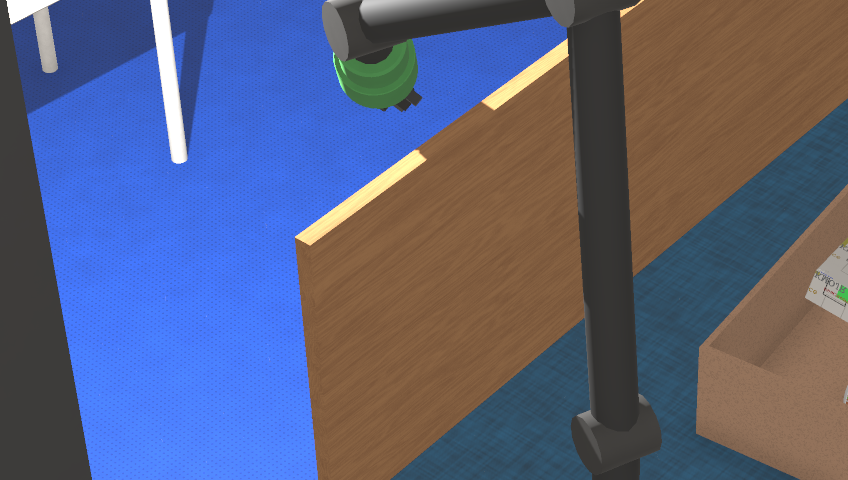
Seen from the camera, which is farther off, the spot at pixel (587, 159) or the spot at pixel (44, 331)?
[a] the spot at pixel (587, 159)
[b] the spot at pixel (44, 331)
b
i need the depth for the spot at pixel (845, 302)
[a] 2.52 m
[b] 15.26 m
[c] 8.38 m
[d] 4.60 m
a
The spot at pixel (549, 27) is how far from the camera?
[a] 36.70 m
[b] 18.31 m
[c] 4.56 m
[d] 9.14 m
c
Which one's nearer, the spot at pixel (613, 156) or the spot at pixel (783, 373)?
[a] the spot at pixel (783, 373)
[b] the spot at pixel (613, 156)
b
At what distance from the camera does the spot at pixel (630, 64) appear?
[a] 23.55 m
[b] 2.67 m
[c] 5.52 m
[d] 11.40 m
b
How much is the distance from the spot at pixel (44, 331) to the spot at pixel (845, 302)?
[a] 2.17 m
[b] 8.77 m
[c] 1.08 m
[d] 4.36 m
c
